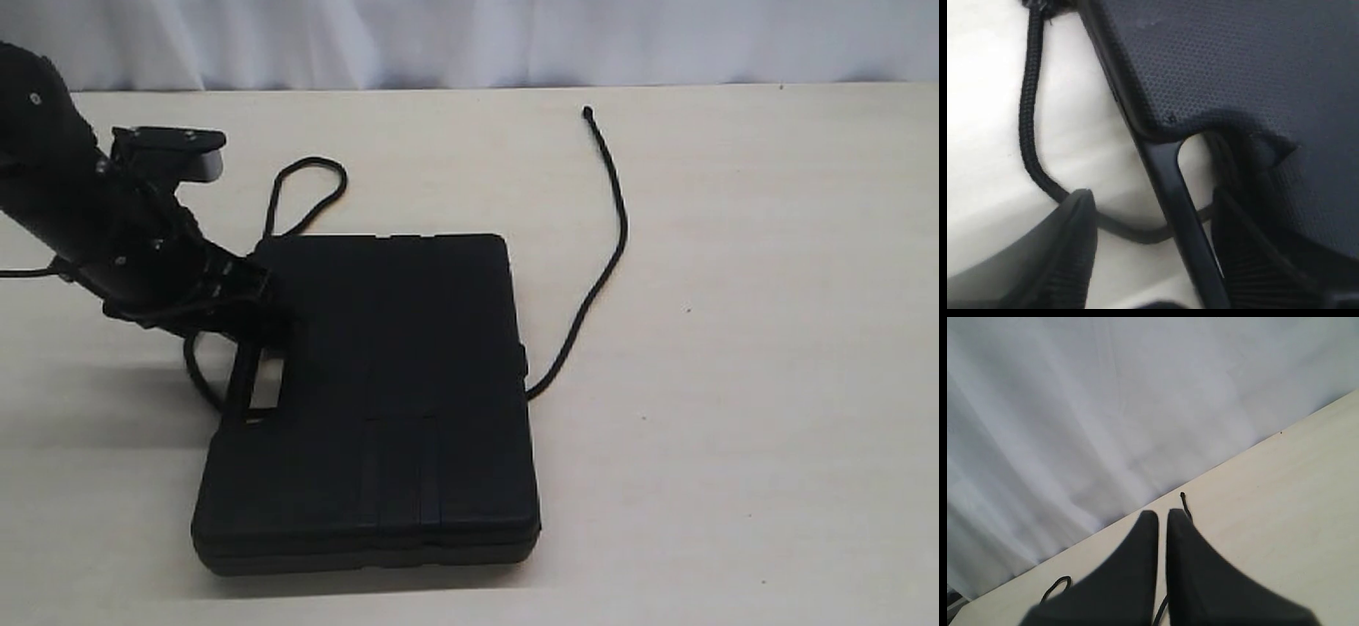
[request] I need the depth offset of the curtain near (1108, 413) relative to the spot at pixel (1213, 569), please.
A) 0.308 m
B) 0.152 m
C) 1.259 m
D) 0.622 m
[reply] D
[request] Need the farther of the spot at pixel (1247, 460) and the spot at pixel (1232, 521) from the camera.
A) the spot at pixel (1247, 460)
B) the spot at pixel (1232, 521)
[reply] A
[request] Now find how far the spot at pixel (1347, 457) is from the curtain near (1108, 413).
A) 0.456 m
B) 1.705 m
C) 3.295 m
D) 0.882 m
[reply] A
[request] What is the true 3D distance from the spot at pixel (1146, 400) to the spot at pixel (1192, 562)?
A) 0.624 m
B) 0.284 m
[reply] A
